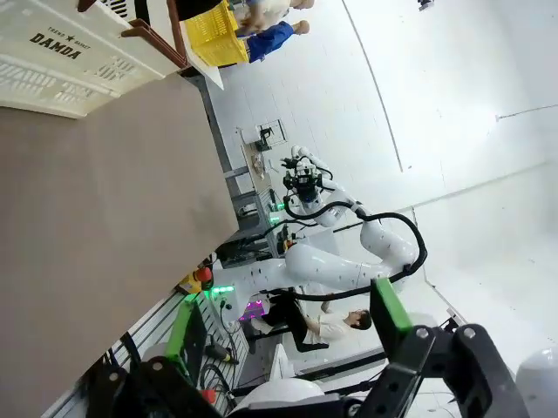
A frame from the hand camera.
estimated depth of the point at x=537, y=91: 3.58 m
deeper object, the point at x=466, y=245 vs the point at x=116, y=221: The point at x=466, y=245
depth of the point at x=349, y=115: 4.32 m
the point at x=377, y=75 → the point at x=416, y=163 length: 1.39 m
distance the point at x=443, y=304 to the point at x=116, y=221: 4.36 m
